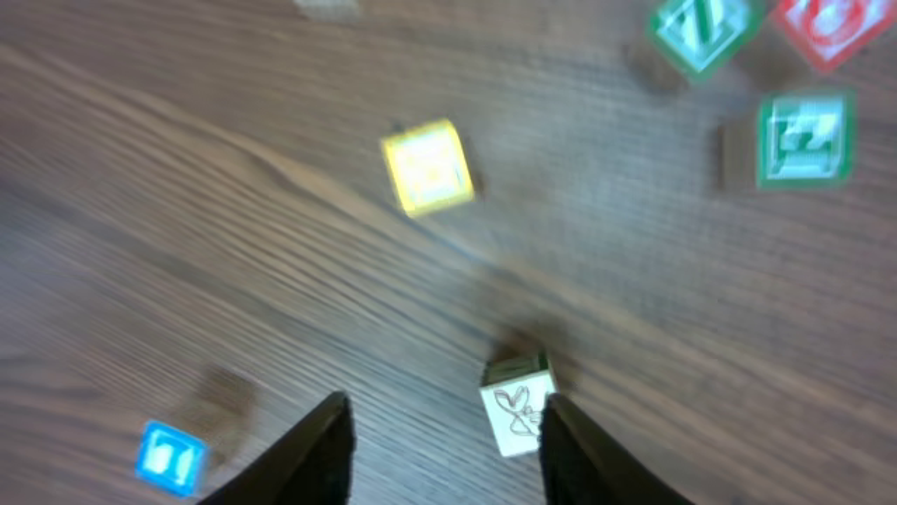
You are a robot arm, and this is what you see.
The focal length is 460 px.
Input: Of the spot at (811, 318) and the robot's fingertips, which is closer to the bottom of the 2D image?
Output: the robot's fingertips
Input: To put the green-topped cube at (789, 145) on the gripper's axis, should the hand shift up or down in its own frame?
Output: up
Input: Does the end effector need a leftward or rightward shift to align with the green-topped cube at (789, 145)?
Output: right
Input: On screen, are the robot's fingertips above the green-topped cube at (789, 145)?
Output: no
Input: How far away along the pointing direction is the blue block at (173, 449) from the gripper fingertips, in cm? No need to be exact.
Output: 8
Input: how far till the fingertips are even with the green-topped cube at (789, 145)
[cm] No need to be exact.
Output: 9
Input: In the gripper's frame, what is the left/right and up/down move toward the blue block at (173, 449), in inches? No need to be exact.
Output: 5 to the left / 4 down
